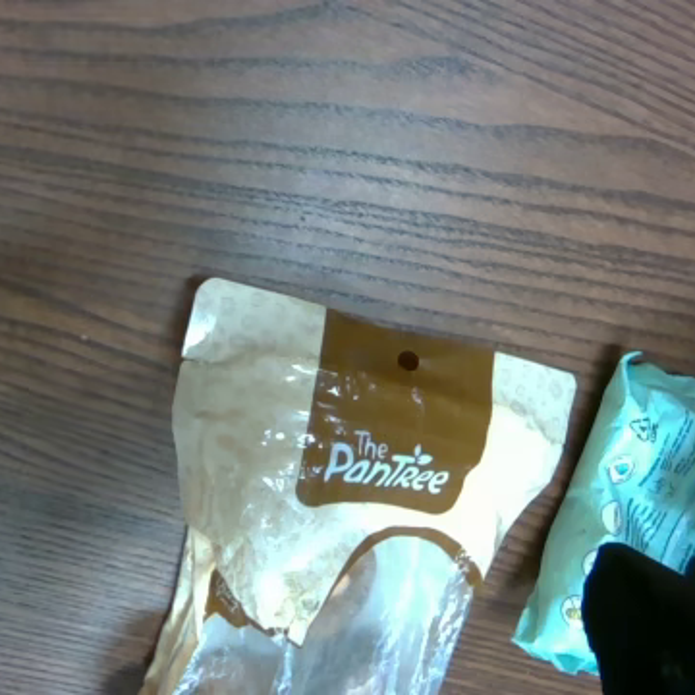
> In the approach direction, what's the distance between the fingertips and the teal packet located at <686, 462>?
4.8 inches
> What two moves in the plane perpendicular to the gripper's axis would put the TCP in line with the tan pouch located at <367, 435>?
Right 1.2 inches, down 1.7 inches
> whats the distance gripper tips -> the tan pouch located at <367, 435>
4.6 inches
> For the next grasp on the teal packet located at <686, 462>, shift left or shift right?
Right
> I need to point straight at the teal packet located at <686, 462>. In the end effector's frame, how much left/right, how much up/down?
Right 6.1 inches, down 2.7 inches
